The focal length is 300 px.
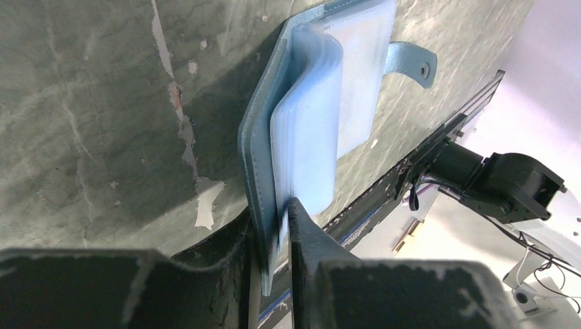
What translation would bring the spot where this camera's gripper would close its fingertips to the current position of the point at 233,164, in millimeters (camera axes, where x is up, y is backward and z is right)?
(19, -1, -22)

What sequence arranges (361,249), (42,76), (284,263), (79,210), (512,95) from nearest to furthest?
(42,76) < (79,210) < (284,263) < (361,249) < (512,95)

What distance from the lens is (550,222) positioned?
0.352 metres

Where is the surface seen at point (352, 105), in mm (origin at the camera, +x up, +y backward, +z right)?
(38, -184, 39)

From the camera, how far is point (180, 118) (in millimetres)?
114

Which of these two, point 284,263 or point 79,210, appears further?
point 284,263

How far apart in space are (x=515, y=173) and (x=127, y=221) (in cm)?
43.3

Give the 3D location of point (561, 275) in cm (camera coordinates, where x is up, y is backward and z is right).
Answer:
(-25.9, -69.4, 64.4)

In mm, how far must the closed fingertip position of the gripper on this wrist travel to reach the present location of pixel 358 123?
88

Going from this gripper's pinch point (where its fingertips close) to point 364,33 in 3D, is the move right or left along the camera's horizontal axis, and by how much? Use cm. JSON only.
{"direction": "right", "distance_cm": 4.5}

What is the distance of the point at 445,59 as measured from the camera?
0.296 m

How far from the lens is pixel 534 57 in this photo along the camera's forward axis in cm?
54.2

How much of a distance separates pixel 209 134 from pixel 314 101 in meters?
0.048

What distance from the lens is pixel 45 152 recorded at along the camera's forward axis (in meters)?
0.087

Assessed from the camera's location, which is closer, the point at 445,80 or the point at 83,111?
the point at 83,111

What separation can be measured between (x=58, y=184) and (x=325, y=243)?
0.087 m

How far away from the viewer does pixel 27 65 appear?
74mm

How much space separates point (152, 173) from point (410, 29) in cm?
19.7

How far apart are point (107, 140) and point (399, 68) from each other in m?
0.179

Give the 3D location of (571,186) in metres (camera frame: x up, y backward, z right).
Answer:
(-0.040, -0.590, 0.568)

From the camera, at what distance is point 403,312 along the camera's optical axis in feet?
0.100

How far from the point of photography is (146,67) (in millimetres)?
96

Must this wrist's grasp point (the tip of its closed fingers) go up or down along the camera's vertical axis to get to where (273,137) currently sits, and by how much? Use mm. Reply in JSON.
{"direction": "up", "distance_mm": 28}

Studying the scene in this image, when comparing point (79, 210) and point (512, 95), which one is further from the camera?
point (512, 95)

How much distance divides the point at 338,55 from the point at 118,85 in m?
0.082

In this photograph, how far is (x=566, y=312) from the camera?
66.2cm

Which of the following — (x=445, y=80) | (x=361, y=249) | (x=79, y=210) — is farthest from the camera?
(x=361, y=249)
